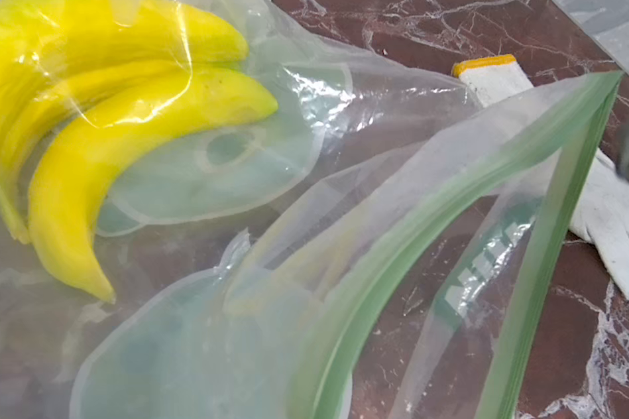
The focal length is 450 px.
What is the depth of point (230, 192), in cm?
23.9
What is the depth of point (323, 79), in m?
0.304
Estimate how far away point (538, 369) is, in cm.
25.4
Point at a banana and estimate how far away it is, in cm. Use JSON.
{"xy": [183, 103], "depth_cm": 22.4}
